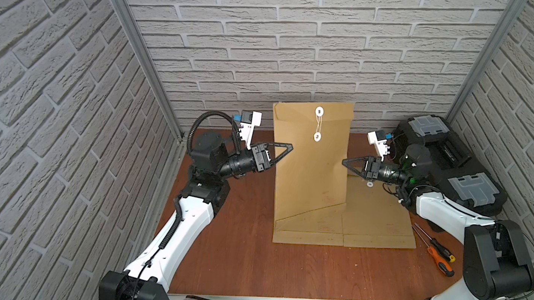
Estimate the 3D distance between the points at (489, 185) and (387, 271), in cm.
41.5
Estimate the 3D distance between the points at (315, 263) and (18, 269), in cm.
70.6
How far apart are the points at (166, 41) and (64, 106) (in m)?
0.43
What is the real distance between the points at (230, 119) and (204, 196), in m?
0.18
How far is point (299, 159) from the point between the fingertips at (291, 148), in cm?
3.5
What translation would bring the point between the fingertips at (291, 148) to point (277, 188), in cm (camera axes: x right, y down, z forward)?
-3.6, 10.1, 1.3
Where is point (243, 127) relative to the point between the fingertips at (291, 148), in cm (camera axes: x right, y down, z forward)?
-11.2, -4.7, -3.3
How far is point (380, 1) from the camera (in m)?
0.84
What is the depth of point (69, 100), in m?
0.66
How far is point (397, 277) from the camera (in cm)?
85.1
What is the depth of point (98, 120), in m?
0.76
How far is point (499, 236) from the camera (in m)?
0.51
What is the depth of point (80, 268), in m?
0.71
